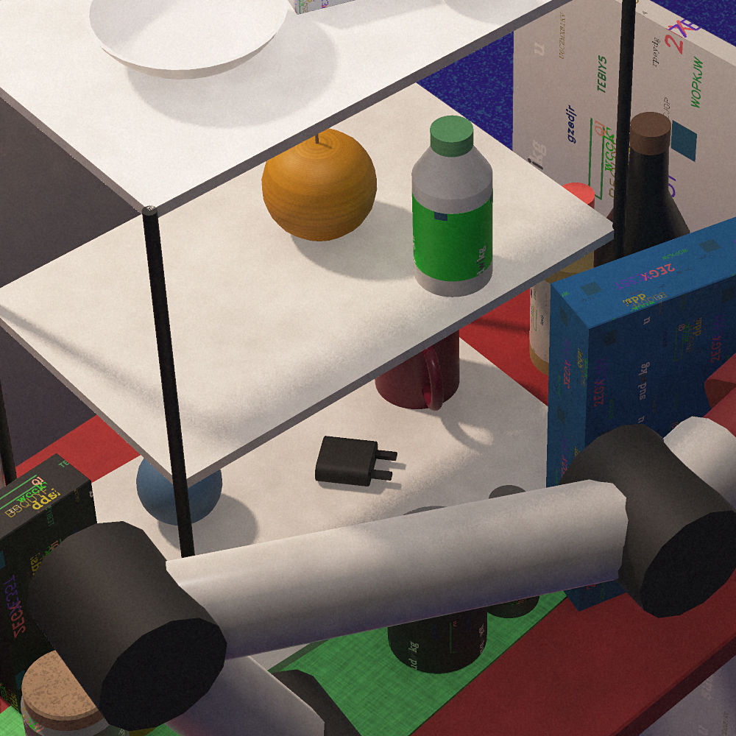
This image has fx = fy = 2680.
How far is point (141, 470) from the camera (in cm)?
205.4
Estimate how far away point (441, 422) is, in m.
2.158
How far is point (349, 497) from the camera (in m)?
2.099
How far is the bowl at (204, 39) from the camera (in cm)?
171.1
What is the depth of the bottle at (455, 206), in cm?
187.6
